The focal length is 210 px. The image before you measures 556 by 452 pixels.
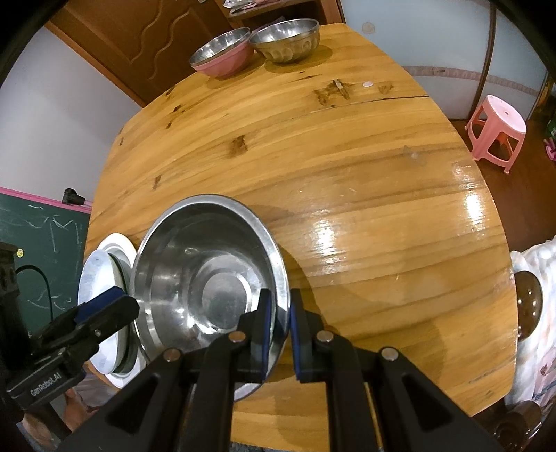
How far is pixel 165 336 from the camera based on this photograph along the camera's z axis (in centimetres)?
15.7

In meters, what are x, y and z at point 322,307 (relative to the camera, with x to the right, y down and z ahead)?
(0.032, 0.051, 0.149)

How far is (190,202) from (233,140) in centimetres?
11.9

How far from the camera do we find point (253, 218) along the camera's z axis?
12.6 cm

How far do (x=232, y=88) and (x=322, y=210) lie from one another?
0.265 meters

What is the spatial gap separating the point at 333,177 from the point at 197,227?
4.80 inches

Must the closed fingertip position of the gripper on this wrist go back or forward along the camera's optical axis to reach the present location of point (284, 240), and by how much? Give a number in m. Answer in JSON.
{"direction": "forward", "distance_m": 0.044}

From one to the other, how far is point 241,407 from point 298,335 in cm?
13.4

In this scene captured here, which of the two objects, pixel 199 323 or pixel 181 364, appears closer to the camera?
pixel 181 364

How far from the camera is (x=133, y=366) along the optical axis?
0.571 ft

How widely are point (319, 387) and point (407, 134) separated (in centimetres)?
23.5

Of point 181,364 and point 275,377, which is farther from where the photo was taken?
point 275,377

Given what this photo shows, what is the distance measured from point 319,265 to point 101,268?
0.312 meters

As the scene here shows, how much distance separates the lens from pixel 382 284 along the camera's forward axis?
0.139 meters

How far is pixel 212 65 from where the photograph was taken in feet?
0.794

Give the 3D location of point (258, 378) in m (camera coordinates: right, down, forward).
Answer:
(-0.008, 0.052, 0.067)

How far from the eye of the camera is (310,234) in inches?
6.59

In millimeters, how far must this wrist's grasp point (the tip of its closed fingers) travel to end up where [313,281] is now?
37

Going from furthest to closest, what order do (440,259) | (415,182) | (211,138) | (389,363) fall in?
(211,138) > (415,182) > (440,259) > (389,363)

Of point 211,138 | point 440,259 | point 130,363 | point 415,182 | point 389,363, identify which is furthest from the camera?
point 211,138

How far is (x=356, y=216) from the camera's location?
158 millimetres

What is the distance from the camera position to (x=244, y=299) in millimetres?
167

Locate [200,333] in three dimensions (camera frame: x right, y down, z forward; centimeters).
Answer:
(-7.1, 8.6, 17.0)

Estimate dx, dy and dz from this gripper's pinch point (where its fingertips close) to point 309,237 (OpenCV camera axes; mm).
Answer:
(23, -37, 38)

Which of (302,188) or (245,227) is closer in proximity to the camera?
(245,227)

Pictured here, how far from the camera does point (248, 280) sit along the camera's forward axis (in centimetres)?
16.9

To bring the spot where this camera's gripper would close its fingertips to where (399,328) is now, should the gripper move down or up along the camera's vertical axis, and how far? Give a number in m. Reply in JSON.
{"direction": "down", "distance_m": 0.027}
